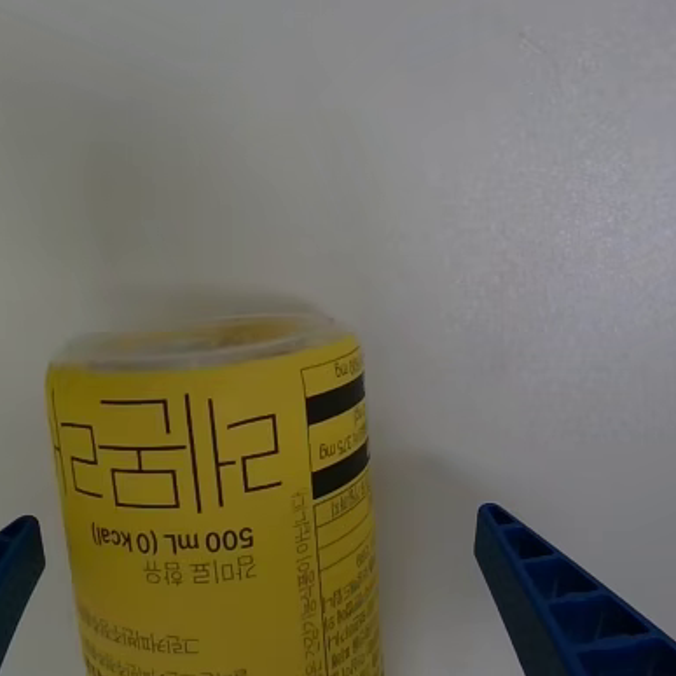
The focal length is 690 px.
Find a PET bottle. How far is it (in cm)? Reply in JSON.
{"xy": [224, 594], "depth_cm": 11.5}
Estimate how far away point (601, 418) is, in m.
0.161
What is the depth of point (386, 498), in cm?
17.3
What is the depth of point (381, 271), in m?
0.164
